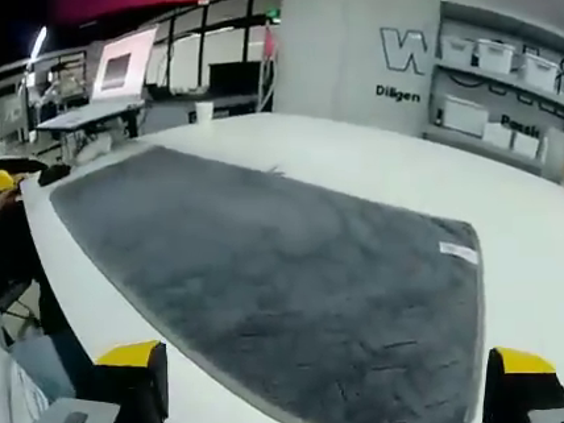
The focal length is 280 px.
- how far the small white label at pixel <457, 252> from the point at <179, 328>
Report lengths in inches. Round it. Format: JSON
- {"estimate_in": 12}
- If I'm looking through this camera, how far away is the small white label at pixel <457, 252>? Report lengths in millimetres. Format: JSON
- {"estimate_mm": 291}
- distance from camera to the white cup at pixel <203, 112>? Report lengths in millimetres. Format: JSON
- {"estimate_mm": 1007}
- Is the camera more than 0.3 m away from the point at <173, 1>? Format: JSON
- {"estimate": true}
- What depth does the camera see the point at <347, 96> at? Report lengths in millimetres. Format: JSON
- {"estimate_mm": 2710}
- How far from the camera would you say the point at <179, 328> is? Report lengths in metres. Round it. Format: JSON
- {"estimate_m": 0.20}
